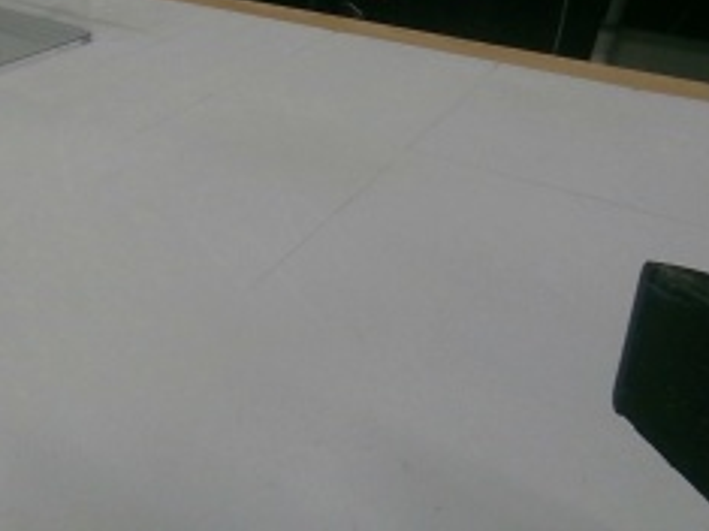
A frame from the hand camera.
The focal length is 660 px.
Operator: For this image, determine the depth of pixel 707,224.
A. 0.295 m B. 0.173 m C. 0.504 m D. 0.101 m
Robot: A
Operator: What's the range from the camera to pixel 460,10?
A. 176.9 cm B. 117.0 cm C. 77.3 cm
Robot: A
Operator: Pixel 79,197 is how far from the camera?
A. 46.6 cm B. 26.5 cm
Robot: B
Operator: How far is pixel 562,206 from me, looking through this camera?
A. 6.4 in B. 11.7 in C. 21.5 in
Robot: B
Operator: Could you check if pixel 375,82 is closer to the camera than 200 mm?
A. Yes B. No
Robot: B
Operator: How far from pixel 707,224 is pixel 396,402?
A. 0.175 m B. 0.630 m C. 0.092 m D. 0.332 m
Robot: A
